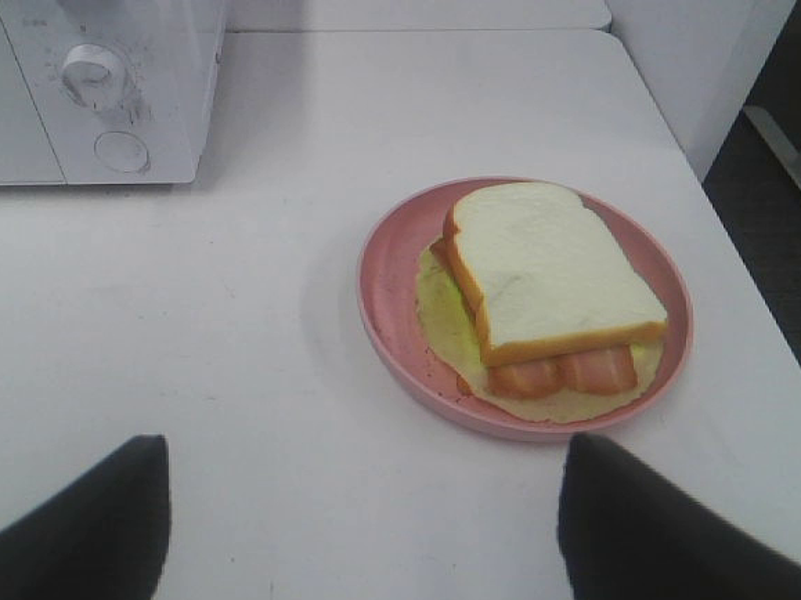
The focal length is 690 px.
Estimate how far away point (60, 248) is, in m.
0.488
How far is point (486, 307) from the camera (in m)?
0.396
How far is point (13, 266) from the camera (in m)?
0.476
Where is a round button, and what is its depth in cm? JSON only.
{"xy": [123, 152], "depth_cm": 48.5}
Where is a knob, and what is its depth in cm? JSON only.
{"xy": [96, 76], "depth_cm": 42.1}
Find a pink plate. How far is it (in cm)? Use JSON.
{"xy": [388, 263], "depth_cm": 46.7}
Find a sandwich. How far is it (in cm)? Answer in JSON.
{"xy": [536, 304], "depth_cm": 39.8}
